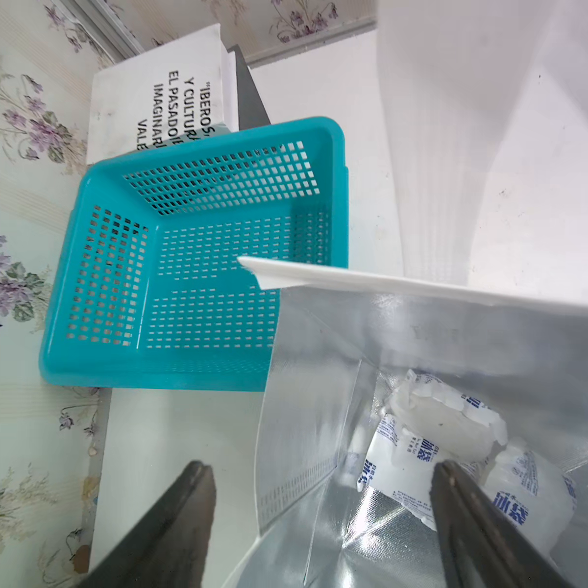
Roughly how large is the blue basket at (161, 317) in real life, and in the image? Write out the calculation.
Physical size ≈ 26.2 cm
Edge pixels: (191, 388), (198, 141)
Size in pixels = √((198 − 191)² + (388 − 141)²) = 247 px
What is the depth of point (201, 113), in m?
0.434
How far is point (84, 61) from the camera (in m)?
0.538
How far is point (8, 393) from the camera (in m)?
0.390
